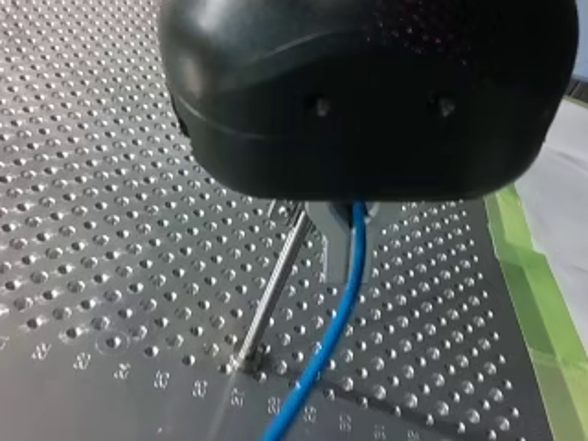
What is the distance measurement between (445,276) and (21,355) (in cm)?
29.3

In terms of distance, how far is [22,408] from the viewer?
0.255m

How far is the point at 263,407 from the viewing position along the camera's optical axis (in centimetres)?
29.2

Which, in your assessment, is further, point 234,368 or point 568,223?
point 568,223

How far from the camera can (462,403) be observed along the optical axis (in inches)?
13.08

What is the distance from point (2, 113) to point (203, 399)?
26.9 centimetres

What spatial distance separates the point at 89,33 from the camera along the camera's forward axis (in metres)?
0.535

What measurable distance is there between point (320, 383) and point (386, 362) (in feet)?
0.163

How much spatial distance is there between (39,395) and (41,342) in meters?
0.030

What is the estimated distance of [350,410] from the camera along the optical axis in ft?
1.003

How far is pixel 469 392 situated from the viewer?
0.343 meters

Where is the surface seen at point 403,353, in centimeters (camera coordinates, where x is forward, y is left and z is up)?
(34.8, -6.9, -8.4)

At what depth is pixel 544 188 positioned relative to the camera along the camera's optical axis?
1.960ft

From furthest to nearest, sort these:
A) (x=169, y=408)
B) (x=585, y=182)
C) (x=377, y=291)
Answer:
(x=585, y=182), (x=377, y=291), (x=169, y=408)

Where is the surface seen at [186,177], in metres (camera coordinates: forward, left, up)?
(0.418, 0.080, 0.032)

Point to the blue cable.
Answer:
[327,340]

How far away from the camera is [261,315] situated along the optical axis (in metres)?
0.284
